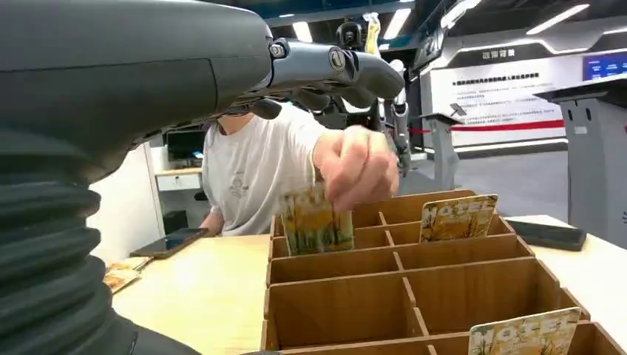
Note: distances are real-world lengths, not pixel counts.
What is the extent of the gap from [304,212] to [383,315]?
98 mm

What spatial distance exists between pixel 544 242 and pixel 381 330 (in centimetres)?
37.1

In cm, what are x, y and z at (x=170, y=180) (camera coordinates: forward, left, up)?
(269.2, 125.4, -1.8)

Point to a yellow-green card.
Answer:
[313, 222]

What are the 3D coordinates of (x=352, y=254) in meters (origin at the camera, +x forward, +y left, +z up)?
(0.250, -0.027, -0.060)

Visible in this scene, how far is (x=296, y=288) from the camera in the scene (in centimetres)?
23.0

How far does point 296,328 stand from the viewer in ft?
0.776

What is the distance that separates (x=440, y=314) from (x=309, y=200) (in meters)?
0.132

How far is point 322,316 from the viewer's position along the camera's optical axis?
234 millimetres

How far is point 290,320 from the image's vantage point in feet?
0.771

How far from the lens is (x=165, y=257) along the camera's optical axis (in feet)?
1.917

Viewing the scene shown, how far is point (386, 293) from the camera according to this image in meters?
0.231

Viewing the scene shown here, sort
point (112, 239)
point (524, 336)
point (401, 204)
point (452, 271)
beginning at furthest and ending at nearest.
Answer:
1. point (112, 239)
2. point (401, 204)
3. point (452, 271)
4. point (524, 336)

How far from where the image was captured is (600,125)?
112.2cm

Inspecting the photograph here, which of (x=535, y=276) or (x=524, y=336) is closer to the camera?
(x=524, y=336)

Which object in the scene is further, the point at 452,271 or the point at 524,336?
the point at 452,271

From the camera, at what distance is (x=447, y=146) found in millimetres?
3056

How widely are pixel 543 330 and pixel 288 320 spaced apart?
15.8cm
